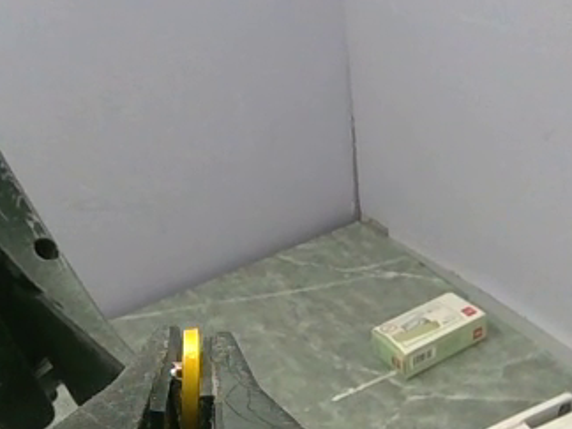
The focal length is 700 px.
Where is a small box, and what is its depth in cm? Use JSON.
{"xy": [440, 329], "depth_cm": 72.7}
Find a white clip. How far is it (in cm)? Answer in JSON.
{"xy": [560, 417], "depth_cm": 62.6}
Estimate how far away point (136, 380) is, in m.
0.108
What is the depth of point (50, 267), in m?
0.227
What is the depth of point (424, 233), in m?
0.910
